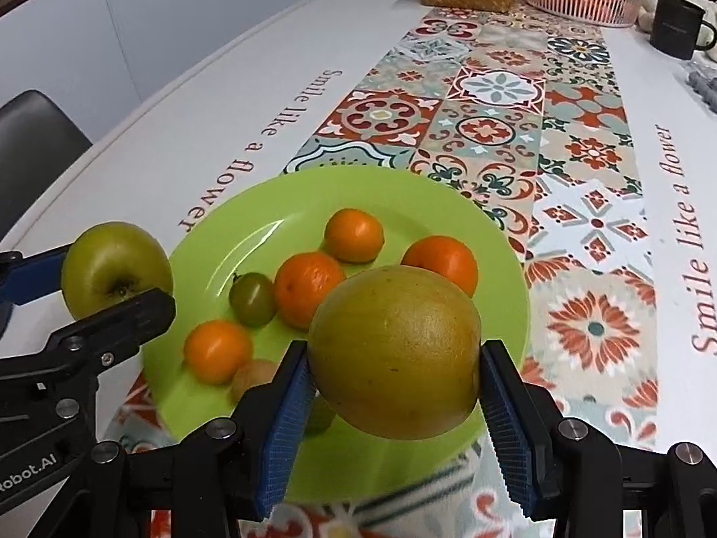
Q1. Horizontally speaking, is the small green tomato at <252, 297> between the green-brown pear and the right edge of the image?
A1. no

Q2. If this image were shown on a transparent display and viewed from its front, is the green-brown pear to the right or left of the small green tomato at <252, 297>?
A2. right

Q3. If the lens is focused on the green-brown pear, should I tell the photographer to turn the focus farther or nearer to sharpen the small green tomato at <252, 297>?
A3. farther

